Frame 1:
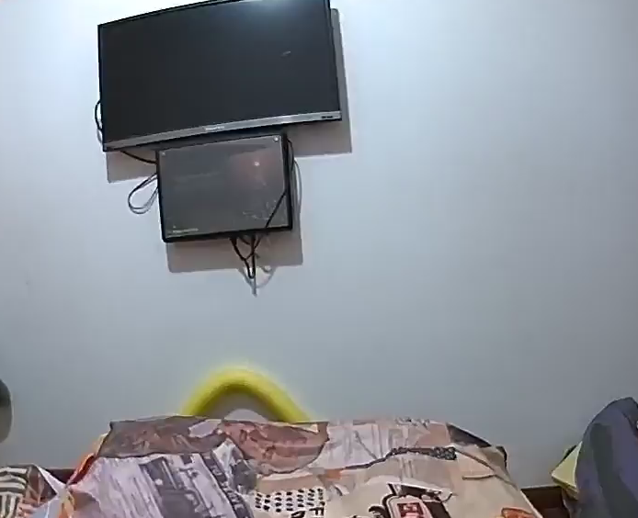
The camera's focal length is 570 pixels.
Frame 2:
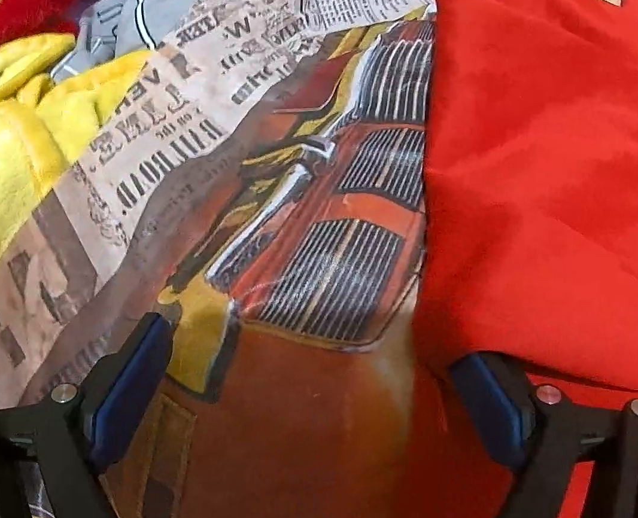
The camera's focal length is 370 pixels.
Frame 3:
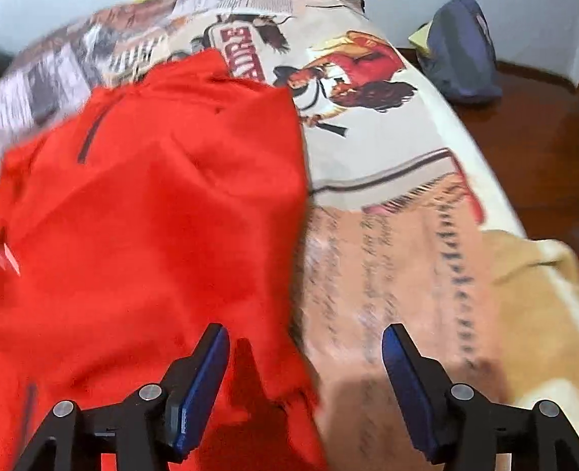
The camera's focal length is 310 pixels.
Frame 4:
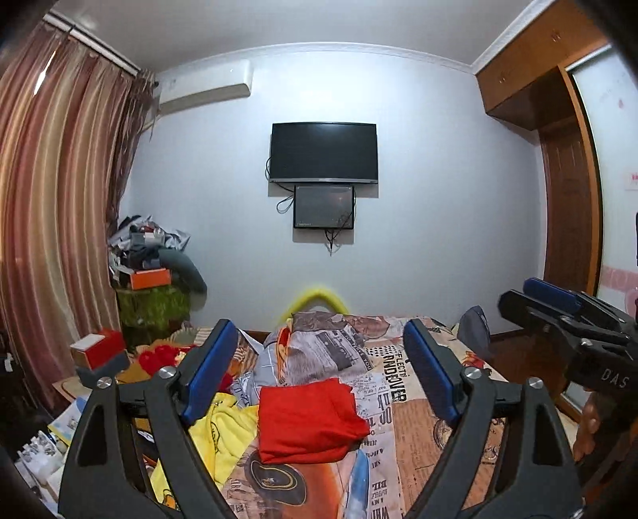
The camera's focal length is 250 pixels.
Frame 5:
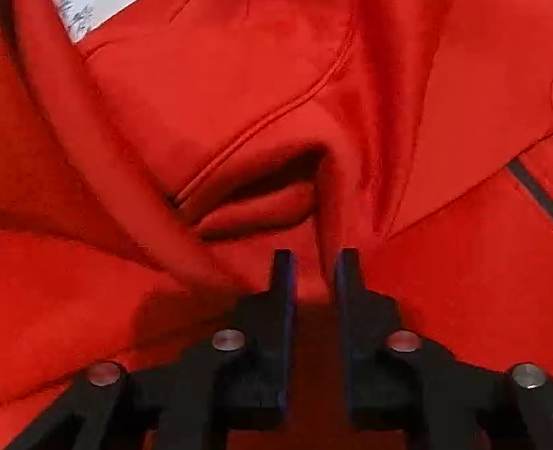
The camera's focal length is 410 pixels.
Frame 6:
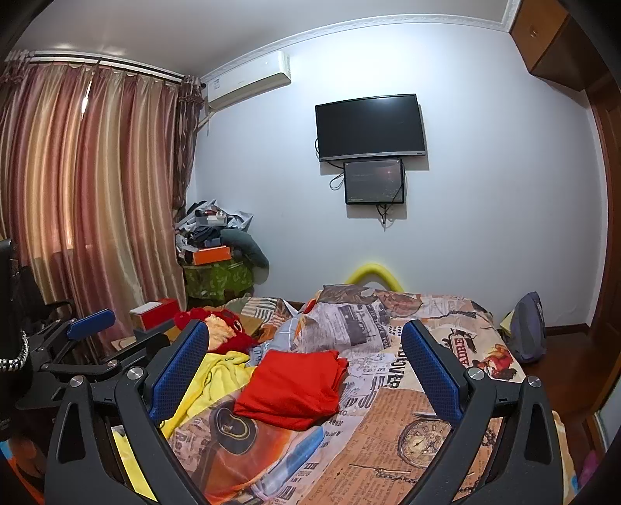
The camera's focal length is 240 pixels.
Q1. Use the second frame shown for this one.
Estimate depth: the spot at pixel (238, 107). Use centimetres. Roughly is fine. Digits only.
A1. 18

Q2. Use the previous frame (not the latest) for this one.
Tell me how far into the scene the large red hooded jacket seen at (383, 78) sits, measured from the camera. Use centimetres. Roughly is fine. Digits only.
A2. 13

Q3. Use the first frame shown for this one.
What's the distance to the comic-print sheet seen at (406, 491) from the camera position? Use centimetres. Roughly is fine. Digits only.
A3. 79

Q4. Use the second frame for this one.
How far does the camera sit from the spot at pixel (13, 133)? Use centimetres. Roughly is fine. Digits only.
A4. 12

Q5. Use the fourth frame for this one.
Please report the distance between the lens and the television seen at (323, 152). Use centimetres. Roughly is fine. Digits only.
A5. 153

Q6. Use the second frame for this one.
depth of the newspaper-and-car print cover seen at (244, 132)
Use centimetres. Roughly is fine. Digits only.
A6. 17

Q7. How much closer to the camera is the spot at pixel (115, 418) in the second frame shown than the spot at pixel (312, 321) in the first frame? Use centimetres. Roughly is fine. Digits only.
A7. 164

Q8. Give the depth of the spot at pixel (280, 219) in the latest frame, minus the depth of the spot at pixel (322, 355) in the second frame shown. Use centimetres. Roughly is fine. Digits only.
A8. 175

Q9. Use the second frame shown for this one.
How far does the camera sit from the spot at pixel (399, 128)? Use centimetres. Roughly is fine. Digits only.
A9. 16

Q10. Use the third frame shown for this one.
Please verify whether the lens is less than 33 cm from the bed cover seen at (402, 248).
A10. yes

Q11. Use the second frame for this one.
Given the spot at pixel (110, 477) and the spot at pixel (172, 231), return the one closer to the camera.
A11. spot at pixel (110, 477)

